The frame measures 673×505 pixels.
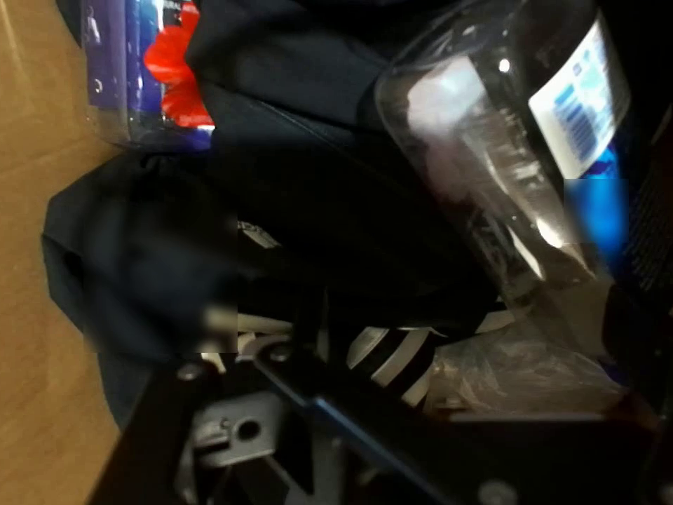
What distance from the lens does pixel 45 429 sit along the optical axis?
31.7 cm

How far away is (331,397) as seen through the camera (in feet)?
0.305

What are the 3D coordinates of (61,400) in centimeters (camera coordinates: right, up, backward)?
(-16.6, -9.0, -32.6)

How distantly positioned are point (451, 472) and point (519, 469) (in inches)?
0.41

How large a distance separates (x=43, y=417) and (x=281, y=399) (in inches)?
10.71

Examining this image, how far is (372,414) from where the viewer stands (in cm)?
8.8

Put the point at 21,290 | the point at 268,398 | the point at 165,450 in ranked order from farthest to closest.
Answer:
the point at 21,290 > the point at 268,398 > the point at 165,450

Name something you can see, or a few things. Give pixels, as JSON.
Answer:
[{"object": "red-flowered bottle", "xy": [132, 78]}, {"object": "barcoded clear bottle", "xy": [505, 161]}]

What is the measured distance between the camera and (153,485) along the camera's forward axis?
81 mm

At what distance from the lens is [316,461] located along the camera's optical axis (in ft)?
0.321

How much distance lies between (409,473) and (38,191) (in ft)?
1.017

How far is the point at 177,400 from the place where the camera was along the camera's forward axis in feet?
0.328

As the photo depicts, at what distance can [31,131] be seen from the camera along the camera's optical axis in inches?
12.29

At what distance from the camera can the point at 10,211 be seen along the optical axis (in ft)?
0.984

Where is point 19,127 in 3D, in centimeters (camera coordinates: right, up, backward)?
(-17.9, 7.1, -30.7)

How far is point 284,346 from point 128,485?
44mm

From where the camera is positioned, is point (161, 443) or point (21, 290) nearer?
point (161, 443)

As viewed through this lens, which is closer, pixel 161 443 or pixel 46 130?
pixel 161 443
